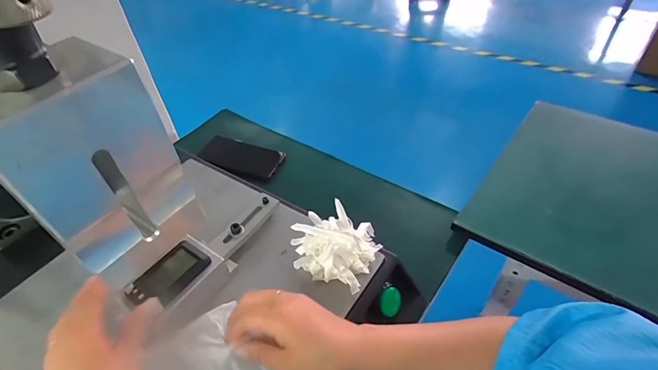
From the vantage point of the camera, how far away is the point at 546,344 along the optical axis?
0.316m

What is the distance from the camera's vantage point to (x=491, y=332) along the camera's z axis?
1.143 feet

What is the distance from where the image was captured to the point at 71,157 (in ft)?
0.766

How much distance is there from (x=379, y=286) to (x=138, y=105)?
32.1cm

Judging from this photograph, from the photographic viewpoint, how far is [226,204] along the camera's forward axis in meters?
0.494

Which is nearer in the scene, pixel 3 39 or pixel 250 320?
pixel 3 39

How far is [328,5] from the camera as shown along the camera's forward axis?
259.9 cm

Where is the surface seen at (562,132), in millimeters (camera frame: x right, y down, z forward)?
(422, -94, 680)

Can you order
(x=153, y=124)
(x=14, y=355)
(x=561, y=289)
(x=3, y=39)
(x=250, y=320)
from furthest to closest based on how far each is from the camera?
(x=561, y=289) > (x=14, y=355) > (x=250, y=320) > (x=153, y=124) > (x=3, y=39)

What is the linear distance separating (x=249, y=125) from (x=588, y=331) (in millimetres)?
647

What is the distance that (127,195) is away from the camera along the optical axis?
0.911 ft

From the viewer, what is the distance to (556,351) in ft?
0.890

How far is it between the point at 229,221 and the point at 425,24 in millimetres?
2461

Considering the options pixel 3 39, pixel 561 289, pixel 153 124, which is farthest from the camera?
pixel 561 289

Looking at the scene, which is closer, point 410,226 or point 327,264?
point 327,264

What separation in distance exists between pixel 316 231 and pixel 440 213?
259 mm

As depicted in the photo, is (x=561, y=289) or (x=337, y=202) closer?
(x=337, y=202)

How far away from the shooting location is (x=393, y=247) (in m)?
0.626

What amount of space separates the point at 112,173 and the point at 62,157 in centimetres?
3.6

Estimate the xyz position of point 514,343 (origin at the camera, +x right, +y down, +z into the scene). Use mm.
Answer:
(165, 142, 325)

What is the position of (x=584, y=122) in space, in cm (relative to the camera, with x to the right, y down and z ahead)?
(46.4, -11.2, 68.2)

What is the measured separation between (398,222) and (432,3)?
95.26 inches

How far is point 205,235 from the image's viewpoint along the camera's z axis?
0.453m
